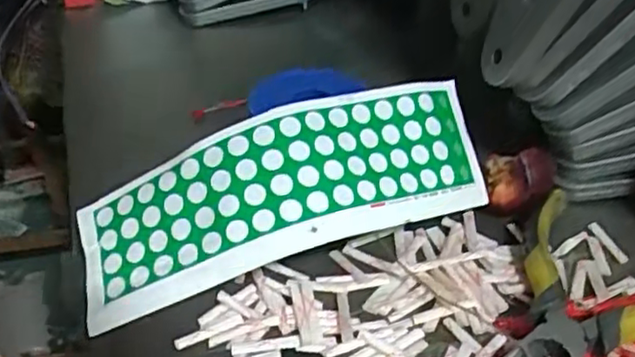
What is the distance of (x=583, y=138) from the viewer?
1.165ft

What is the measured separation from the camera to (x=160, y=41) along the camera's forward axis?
2.020 feet

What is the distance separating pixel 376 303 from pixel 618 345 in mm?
106

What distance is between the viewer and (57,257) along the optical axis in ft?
4.634

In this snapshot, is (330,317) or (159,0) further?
(159,0)

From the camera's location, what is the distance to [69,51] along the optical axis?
0.681 meters

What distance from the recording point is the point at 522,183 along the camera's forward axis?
0.353 m

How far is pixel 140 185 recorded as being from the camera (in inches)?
12.95

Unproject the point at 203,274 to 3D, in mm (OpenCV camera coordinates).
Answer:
(-51, 43, 301)

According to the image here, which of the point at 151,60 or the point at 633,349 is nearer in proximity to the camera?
the point at 633,349

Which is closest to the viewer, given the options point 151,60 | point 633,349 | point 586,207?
point 633,349

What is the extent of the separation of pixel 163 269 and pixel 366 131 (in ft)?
0.388

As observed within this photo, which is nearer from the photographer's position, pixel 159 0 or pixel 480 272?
pixel 480 272

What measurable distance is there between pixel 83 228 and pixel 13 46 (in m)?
0.470

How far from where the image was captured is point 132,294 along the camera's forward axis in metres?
0.307

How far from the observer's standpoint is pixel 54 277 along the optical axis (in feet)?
4.718

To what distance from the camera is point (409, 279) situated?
32.7 cm

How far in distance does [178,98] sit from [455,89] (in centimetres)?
45.4

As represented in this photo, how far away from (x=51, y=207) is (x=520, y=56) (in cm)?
140.2

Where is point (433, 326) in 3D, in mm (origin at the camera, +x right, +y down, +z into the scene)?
(53, 68, 304)

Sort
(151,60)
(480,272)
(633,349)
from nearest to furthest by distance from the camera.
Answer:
(633,349) < (480,272) < (151,60)

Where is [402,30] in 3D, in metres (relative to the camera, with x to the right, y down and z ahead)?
(0.072, -0.125, 0.567)

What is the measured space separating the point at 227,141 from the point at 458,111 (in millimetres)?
133
